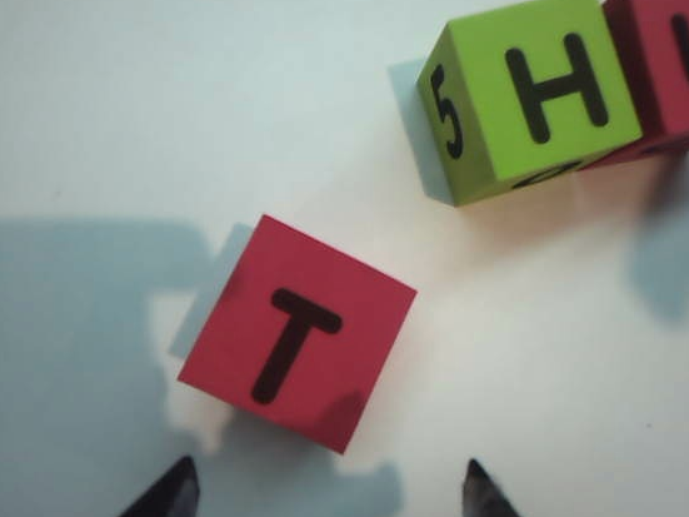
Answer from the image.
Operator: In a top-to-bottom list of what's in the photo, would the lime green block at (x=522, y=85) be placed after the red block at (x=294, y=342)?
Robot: no
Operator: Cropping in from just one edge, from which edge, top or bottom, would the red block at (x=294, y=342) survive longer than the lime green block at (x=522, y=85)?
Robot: top
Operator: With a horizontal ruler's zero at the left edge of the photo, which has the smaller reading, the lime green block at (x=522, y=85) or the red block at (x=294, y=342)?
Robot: the red block
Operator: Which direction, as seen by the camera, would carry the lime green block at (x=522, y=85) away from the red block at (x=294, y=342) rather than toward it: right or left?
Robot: right
